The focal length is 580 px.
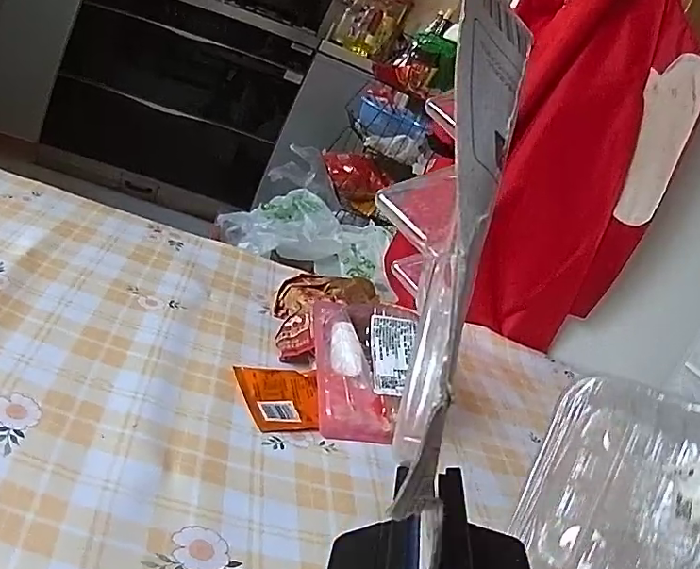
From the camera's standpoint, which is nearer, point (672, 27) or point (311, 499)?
point (311, 499)

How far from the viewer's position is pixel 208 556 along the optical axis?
0.340 m

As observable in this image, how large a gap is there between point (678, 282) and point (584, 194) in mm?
288

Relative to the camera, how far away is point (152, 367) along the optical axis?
49.4 centimetres

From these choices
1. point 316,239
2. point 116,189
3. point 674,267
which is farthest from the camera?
point 116,189

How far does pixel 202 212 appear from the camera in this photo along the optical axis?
7.171ft

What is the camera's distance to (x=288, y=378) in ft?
1.784

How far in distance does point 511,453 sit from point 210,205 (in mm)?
1804

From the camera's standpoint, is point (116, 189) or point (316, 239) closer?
point (316, 239)

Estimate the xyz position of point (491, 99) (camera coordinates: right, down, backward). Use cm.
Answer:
(2.6, -3.6, -10.7)

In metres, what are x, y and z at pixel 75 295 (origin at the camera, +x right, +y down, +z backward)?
(-0.277, 0.007, -0.540)

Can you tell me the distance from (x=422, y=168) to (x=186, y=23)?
1.055 metres

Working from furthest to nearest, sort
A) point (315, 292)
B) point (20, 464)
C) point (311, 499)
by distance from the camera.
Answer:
point (315, 292)
point (311, 499)
point (20, 464)

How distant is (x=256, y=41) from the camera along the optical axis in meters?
1.952

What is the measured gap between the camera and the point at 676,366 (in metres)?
0.980

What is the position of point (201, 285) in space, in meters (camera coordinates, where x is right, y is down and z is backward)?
(-0.175, -0.001, -0.670)

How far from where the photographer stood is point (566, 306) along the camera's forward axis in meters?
0.863

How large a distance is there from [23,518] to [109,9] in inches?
79.51

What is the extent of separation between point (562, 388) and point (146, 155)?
178.2cm

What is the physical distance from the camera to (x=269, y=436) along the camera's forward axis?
47.8cm

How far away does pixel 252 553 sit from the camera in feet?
1.175

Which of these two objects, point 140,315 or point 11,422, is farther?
point 140,315

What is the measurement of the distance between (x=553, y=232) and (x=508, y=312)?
0.149 meters
